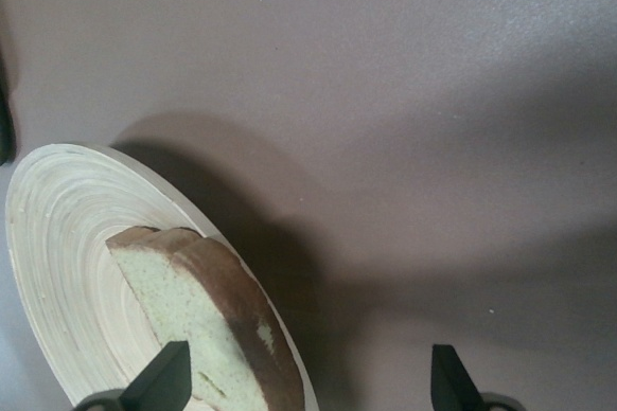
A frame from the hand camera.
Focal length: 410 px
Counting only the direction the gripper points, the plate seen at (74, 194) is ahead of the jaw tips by 4.3 inches.
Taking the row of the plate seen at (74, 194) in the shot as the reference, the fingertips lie below it.
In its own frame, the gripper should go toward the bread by 2.0 inches to the left and 0.8 inches up.
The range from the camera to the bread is 6.9 inches.
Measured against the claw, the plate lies left.
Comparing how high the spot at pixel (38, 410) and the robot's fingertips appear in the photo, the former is lower.
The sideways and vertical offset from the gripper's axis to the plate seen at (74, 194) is 6.4 inches to the left and 2.2 inches up.
